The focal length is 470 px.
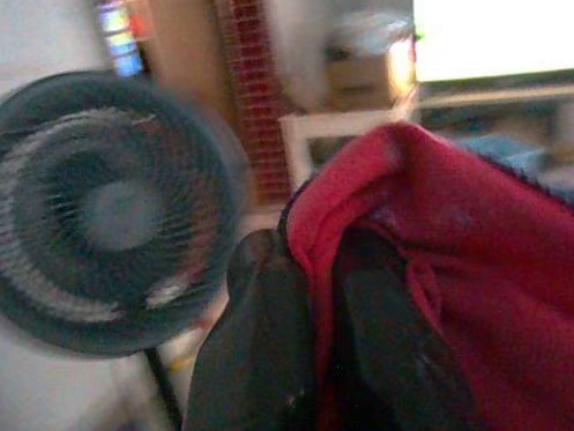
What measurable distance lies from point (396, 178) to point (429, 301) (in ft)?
0.071

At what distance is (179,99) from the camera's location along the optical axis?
0.466 metres

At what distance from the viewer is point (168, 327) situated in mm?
460

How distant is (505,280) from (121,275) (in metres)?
0.431

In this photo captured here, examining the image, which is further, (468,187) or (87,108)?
(87,108)

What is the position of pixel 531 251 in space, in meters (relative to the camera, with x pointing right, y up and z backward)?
(0.039, -0.006, -0.075)

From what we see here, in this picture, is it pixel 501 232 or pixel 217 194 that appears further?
pixel 217 194

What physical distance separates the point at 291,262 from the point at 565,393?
0.161 ft

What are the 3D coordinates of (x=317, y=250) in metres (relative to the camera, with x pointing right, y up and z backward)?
(0.005, -0.006, -0.076)

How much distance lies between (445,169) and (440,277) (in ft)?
0.065

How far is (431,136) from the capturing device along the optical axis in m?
0.077

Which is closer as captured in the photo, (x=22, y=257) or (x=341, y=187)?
(x=341, y=187)

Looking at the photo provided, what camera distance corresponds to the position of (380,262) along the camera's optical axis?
0.071 metres

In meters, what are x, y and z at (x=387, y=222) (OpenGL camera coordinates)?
(0.018, -0.001, -0.084)

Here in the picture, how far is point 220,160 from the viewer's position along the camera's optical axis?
483 millimetres

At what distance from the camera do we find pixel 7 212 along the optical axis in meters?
0.415

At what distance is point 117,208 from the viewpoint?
434mm

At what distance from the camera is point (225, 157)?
0.484m

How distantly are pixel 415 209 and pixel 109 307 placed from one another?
434 mm

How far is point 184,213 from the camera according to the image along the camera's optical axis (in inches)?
19.03

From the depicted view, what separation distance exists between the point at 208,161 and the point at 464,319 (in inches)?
16.68
